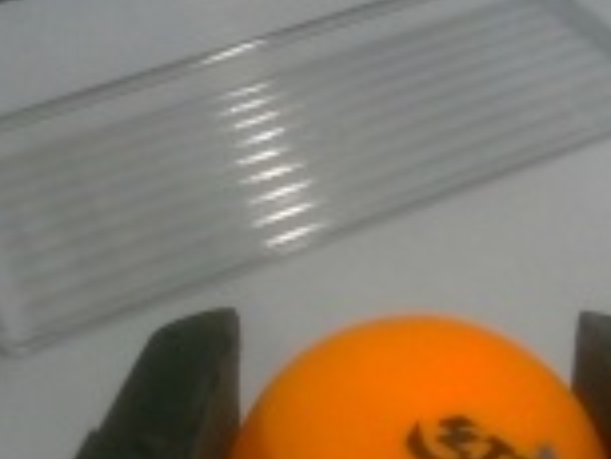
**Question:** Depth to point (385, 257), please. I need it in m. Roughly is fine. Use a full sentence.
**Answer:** Point (385, 257) is at a depth of 0.26 m.

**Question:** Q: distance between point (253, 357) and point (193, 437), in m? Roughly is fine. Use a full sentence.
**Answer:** The real-world distance between point (253, 357) and point (193, 437) is approximately 0.17 m.

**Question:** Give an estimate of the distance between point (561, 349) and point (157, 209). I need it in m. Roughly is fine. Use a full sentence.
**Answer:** Going straight from point (561, 349) to point (157, 209) covers 0.12 m.

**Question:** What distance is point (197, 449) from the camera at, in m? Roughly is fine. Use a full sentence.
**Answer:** Point (197, 449) sits 0.06 m from the camera.

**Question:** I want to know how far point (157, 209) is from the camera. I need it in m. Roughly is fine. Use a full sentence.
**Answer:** The z-distance from the camera to point (157, 209) is 0.24 m.

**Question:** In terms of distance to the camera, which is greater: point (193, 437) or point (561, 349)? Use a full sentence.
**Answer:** Checking point (193, 437) against point (561, 349), the farther from the camera turns out to be point (561, 349).

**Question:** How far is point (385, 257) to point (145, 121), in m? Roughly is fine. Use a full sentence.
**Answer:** The actual distance between point (385, 257) and point (145, 121) is close to 0.08 m.

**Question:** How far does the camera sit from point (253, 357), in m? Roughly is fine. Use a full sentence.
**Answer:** The camera sees point (253, 357) at a depth of 0.24 m.

